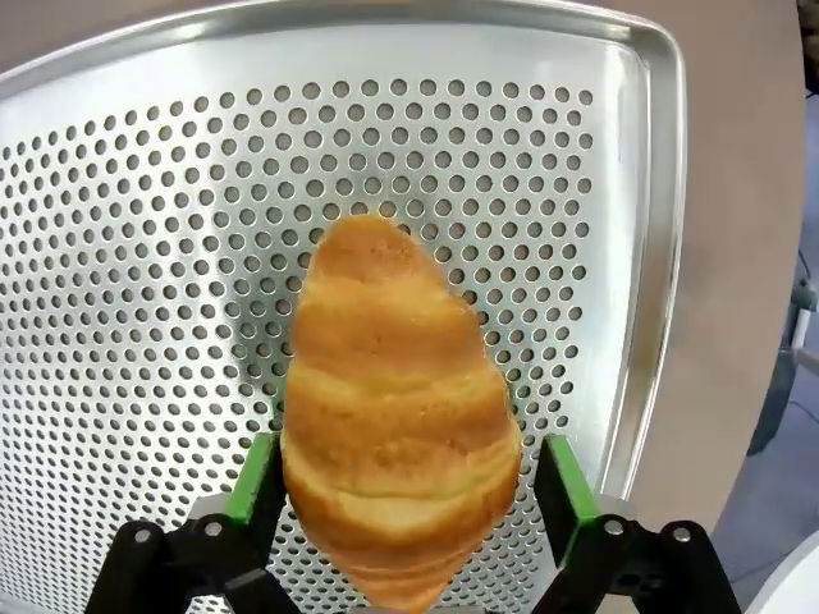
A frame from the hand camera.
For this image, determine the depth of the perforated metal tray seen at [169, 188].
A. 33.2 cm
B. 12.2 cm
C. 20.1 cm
B. 12.2 cm

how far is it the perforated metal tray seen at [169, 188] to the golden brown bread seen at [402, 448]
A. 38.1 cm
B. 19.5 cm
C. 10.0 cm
C. 10.0 cm

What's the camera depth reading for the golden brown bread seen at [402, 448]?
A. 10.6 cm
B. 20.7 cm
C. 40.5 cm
A. 10.6 cm

